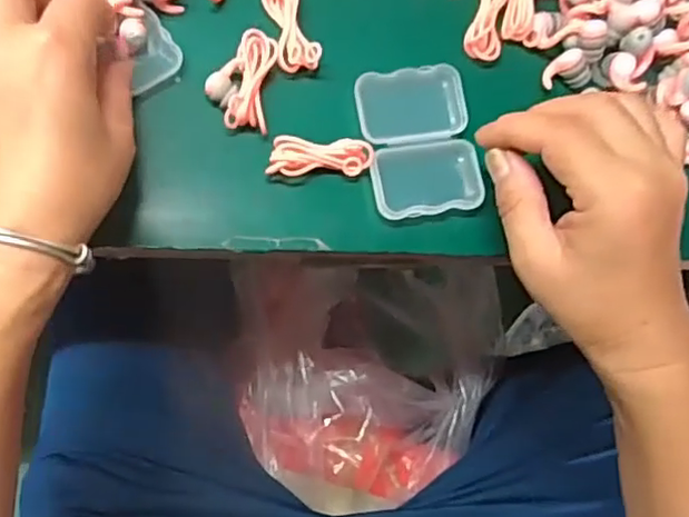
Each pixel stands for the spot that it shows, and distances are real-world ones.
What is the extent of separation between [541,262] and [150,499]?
0.28 meters

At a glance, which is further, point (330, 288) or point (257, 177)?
point (330, 288)

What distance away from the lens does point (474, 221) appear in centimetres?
34.9

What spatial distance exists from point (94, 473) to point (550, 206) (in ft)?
1.03

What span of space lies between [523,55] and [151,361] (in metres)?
0.32

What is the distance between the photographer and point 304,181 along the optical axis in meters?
0.34

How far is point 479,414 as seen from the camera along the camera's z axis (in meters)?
0.59

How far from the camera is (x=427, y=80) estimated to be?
35.8cm

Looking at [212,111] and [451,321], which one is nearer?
[212,111]

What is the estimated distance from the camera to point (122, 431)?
0.43 meters

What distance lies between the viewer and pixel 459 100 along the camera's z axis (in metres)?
0.36

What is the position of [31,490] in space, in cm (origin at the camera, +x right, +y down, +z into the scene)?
(-21.4, 15.9, 40.6)

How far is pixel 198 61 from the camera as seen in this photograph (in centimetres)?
33.5

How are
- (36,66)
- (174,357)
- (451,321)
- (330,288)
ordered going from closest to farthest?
(36,66)
(174,357)
(451,321)
(330,288)

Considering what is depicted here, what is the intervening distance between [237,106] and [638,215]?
0.18 meters

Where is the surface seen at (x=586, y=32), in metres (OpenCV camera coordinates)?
(0.119, -0.111, 0.371)

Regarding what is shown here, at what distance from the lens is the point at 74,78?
0.24m

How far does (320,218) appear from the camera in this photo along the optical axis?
334 mm

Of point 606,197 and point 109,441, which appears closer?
point 606,197

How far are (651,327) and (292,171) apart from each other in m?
0.17

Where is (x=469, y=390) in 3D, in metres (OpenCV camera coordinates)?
(0.103, 0.116, 0.569)

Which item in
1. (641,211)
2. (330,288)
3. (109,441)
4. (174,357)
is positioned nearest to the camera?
(641,211)
